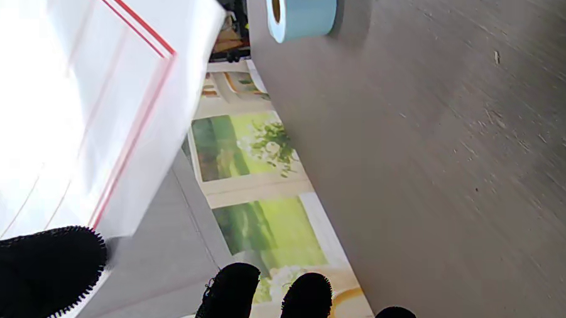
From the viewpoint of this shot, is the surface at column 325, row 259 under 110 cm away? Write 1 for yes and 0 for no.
1
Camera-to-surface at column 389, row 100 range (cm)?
34.9
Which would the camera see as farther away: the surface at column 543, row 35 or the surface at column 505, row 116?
surface at column 505, row 116
